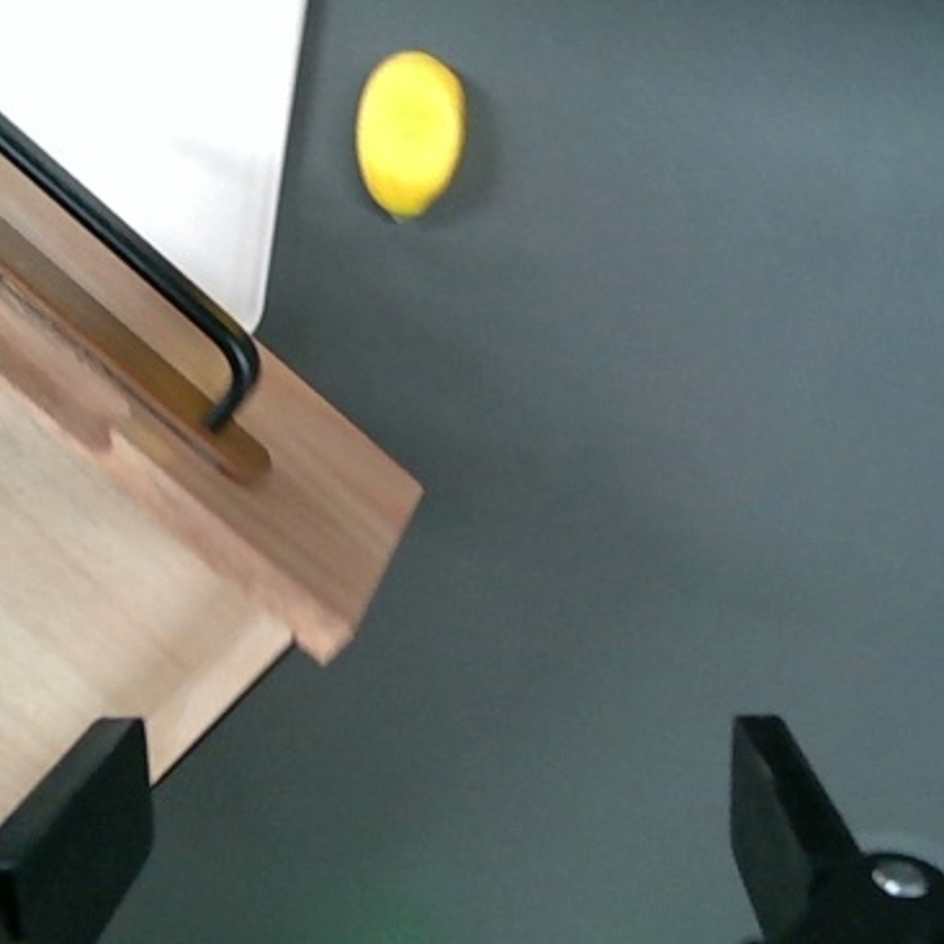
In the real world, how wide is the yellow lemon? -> 5.7 centimeters
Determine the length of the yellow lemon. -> It measures roughly 8.5 centimeters.
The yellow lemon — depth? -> Maybe 51.5 centimeters.
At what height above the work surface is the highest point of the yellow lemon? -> Its top is 4.3 centimeters up.
